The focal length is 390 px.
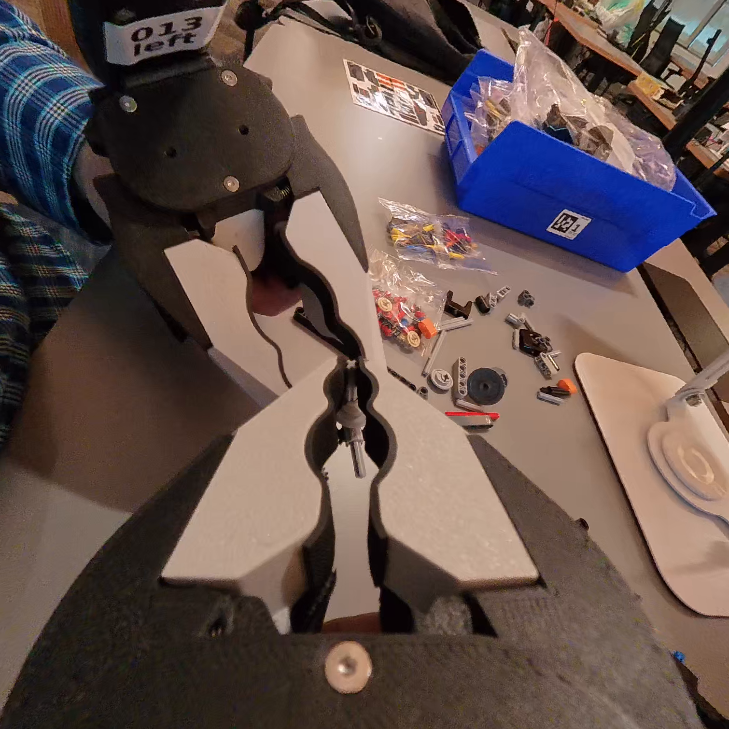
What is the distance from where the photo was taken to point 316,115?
50.0 centimetres

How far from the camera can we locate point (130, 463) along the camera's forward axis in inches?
7.29

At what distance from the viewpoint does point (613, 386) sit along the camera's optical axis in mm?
375

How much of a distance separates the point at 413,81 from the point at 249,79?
0.675 meters

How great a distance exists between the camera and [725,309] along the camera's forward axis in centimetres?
61.2

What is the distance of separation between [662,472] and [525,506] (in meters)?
0.326

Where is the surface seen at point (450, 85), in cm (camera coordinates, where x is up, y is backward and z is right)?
(52.0, -79.4, 16.0)

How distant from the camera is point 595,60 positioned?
12.928ft

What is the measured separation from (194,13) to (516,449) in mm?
285

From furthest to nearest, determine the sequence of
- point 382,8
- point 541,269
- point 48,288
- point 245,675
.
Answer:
point 382,8 → point 541,269 → point 48,288 → point 245,675

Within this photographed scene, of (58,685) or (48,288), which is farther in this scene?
(48,288)

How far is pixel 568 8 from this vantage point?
4066 mm

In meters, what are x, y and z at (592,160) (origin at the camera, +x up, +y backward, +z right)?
(0.206, -0.430, 0.234)

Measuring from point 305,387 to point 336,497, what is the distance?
12.2 centimetres

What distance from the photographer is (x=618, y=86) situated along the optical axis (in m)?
4.318

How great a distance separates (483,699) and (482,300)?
359mm

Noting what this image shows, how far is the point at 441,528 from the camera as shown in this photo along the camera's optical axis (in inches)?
2.76

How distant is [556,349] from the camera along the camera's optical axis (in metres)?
0.385

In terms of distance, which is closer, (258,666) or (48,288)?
(258,666)

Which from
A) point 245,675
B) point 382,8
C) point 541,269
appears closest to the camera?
point 245,675

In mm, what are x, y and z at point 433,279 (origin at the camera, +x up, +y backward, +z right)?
(76, -377, 64)

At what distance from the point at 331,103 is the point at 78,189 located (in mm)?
427
